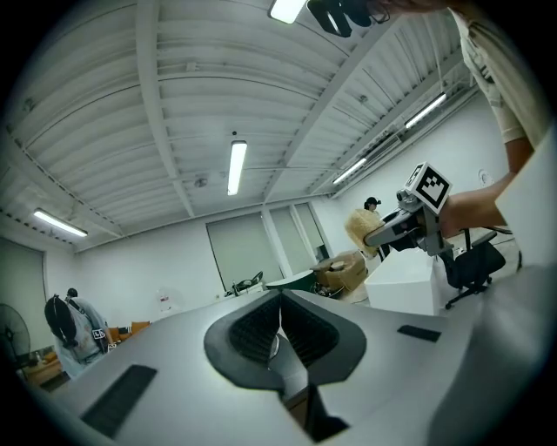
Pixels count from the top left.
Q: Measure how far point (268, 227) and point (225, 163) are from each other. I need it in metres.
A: approx. 2.15 metres
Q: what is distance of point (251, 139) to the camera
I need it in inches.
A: approx. 70 inches
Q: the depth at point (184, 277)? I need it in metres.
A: approx. 2.51 metres
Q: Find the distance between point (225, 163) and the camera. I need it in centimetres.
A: approx. 203 centimetres
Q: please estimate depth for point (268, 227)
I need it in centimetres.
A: approx. 375 centimetres
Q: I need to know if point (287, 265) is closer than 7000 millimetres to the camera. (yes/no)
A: yes
